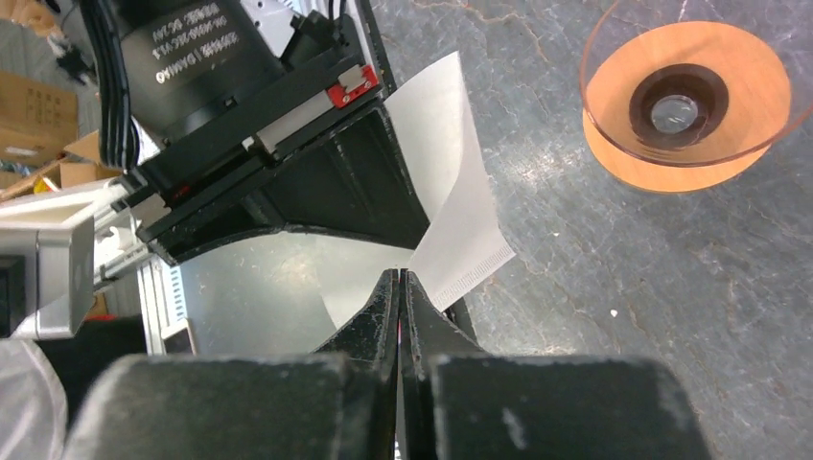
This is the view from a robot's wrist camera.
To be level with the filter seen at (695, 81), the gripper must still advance 18 centimeters.
